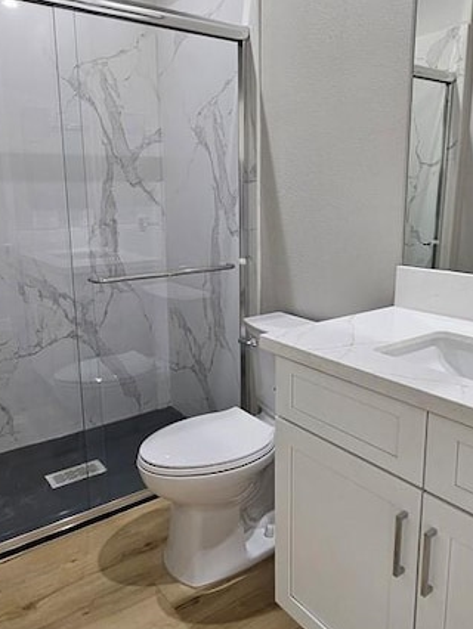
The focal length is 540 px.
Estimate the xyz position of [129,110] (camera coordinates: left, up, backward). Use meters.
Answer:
(0.49, 0.94, -2.44)

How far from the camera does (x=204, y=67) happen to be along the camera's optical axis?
7.33 feet

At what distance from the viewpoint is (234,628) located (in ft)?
5.17

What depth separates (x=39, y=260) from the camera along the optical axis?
7.87 feet

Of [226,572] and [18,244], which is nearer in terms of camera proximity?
[226,572]

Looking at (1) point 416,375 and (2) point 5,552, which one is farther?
(2) point 5,552

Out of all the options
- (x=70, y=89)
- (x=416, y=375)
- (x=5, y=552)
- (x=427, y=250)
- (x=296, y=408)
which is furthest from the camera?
(x=70, y=89)

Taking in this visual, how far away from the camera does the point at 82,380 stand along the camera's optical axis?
252 cm

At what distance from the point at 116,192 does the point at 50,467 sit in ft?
4.08

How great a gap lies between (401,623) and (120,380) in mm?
1790

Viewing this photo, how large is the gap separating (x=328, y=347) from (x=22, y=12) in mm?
1930

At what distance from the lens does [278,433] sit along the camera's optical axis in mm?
1365

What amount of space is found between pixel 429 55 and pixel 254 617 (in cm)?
168

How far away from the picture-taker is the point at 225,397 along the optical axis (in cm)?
247

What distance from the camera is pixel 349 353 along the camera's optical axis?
3.82 feet

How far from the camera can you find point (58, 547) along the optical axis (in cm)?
195

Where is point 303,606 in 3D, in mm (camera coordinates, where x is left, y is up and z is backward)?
(-170, -731, -1385)

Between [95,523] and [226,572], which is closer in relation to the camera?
[226,572]

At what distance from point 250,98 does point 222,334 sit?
1.02m

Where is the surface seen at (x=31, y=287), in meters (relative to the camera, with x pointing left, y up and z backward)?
(0.92, 0.13, -2.42)

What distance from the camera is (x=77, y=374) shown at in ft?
8.28

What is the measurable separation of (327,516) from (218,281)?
4.40 ft

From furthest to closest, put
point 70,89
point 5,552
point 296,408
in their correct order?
1. point 70,89
2. point 5,552
3. point 296,408
